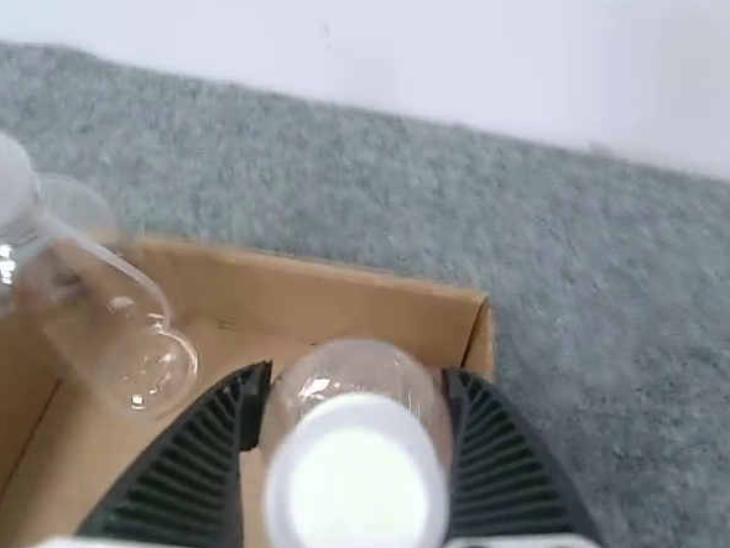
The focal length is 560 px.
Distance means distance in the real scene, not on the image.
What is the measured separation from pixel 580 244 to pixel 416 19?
15.3 cm

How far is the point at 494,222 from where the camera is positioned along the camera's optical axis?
31.7 centimetres

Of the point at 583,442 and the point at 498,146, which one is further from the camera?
the point at 498,146

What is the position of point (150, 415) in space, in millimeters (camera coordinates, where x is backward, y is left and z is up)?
(-254, 98, -64)

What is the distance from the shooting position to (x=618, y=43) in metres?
0.290

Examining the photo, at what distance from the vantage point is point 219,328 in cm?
26.7

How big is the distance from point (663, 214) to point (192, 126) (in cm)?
29.0

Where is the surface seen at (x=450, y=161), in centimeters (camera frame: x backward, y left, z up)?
(-34.4, -5.3, 6.9)

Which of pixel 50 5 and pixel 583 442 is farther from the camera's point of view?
pixel 50 5

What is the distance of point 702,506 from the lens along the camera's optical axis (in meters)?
0.237

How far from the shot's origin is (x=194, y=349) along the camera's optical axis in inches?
10.47

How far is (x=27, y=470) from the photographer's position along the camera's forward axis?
0.785 feet

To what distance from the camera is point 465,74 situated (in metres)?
0.329

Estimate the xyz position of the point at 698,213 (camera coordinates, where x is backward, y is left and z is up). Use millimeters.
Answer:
(-319, -190, 35)

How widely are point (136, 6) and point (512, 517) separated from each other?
0.370m

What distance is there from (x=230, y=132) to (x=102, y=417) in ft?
0.622

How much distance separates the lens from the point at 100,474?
0.243 m

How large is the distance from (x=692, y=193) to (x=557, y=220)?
0.085 meters

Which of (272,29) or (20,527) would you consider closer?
(20,527)

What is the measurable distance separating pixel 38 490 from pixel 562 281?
0.264m

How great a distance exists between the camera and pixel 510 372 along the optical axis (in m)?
0.268
